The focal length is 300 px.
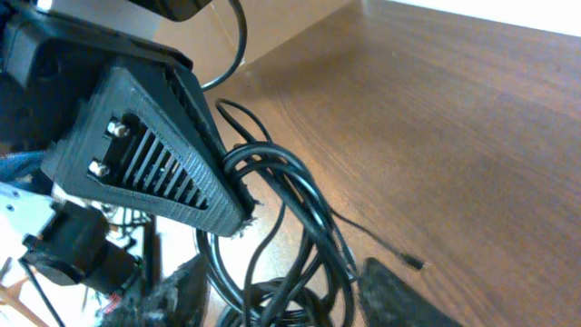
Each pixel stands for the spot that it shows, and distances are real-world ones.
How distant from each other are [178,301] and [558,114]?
47.5 cm

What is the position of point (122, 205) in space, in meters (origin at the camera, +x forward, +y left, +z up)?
(0.129, 0.073, -0.019)

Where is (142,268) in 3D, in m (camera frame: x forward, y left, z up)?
(0.453, 0.224, -0.163)

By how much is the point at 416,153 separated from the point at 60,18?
1.329 ft

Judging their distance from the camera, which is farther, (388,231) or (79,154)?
(388,231)

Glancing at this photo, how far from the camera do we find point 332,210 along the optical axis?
40.6cm

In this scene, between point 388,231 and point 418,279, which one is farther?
point 388,231

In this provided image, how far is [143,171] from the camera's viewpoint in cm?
12.5

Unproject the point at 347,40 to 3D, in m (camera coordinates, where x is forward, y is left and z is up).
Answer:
(0.741, -0.150, 0.309)

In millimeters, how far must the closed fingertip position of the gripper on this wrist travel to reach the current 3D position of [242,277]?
325

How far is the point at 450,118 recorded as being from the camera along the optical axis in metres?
0.43

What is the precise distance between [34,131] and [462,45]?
62.7 cm

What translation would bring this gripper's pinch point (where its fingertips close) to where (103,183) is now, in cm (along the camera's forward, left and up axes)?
(2.9, 7.8, 2.6)

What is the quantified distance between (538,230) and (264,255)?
1.007ft

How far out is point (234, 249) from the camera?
429 millimetres

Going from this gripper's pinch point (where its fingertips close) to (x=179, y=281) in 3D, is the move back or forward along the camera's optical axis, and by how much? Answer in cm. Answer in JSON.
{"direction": "back", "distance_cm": 2.2}

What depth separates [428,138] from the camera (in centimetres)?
42.3

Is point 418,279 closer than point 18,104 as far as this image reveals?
No

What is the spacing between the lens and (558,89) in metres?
0.39

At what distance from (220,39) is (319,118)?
17.47 inches

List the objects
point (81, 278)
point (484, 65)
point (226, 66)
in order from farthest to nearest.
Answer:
point (226, 66) → point (484, 65) → point (81, 278)

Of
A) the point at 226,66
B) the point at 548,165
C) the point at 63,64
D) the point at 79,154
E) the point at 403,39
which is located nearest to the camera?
the point at 63,64

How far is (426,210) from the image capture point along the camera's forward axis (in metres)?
0.35

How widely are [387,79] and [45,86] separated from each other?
551mm

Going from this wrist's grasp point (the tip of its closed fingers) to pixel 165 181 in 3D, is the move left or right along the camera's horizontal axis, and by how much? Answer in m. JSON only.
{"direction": "left", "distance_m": 0.053}

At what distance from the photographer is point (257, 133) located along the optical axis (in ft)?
2.02

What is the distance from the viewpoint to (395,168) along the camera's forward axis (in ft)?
1.35
